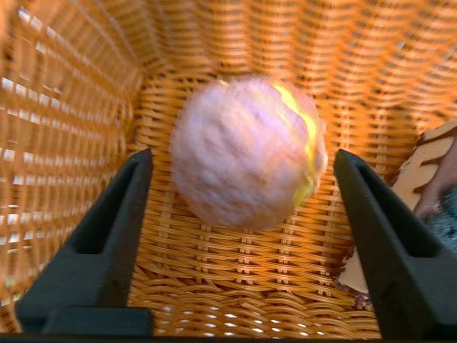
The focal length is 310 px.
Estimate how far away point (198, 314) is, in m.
0.16
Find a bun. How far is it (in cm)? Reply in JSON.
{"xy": [246, 152], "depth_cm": 12.5}
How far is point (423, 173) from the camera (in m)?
0.15
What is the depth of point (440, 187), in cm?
13.7
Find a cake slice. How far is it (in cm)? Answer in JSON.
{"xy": [456, 209], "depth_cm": 13.2}
